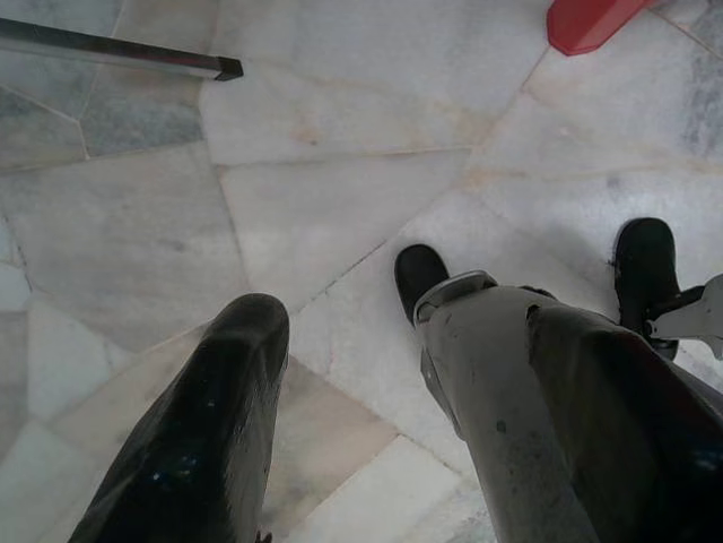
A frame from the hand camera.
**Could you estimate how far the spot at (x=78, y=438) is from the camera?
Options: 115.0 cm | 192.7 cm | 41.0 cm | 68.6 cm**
68.6 cm

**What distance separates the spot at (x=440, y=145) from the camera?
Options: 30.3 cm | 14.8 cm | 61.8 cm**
61.8 cm

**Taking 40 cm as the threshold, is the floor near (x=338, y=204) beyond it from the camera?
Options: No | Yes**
Yes

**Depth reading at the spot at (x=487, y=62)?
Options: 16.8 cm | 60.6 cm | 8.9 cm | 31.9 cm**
60.6 cm

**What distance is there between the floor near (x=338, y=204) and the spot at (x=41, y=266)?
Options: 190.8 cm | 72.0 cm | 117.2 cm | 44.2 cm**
44.2 cm

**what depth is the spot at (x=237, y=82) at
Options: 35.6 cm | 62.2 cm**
62.2 cm

